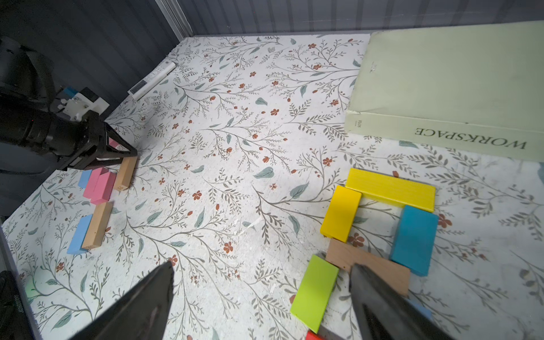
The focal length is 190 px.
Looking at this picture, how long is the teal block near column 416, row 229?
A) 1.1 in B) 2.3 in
B
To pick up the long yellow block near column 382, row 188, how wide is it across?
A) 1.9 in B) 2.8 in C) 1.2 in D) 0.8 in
C
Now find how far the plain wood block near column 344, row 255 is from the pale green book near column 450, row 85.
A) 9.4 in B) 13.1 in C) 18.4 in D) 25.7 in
A
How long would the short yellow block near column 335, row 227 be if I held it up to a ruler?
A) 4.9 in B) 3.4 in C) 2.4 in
C
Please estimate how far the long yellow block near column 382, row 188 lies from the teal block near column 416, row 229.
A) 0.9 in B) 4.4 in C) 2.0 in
C
